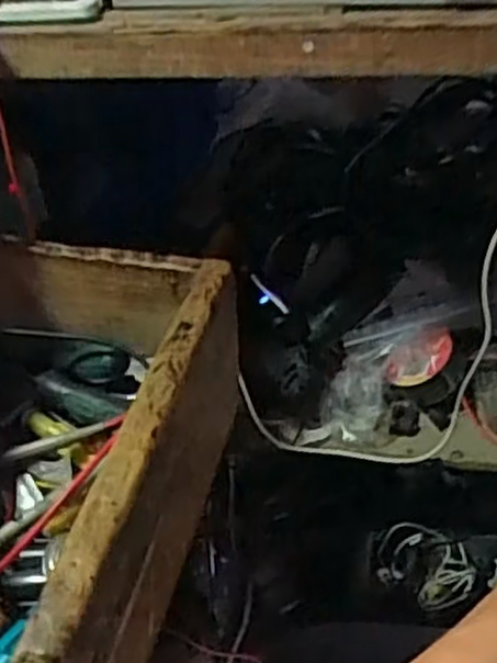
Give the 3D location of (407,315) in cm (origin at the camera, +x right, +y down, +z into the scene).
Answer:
(15.0, -1.3, 81.5)

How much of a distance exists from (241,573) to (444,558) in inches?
9.39

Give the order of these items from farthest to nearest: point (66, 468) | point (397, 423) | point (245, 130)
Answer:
point (245, 130), point (397, 423), point (66, 468)

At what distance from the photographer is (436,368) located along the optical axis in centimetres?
78.8

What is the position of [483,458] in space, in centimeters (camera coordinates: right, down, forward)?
(21.3, 11.7, 77.6)

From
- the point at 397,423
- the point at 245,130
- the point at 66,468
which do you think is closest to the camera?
the point at 66,468

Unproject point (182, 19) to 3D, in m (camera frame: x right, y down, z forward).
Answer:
(-0.042, -0.195, 0.549)

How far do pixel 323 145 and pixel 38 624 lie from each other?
725 mm

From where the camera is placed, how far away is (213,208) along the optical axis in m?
0.929

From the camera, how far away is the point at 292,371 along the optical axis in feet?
2.606

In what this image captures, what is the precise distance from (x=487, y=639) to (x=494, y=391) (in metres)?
0.515

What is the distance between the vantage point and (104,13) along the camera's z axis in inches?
21.92

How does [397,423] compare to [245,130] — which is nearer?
[397,423]

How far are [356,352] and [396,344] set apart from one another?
38 millimetres

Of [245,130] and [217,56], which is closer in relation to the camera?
[217,56]

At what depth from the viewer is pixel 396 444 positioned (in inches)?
31.14

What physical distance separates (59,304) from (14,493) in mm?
125

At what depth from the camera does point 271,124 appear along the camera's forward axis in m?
0.919

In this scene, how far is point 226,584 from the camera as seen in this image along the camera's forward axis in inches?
38.79

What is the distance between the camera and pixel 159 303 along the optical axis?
51.3cm

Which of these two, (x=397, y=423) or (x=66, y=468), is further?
(x=397, y=423)

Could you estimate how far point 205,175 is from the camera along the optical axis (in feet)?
3.060

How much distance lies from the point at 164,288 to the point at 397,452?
372 mm
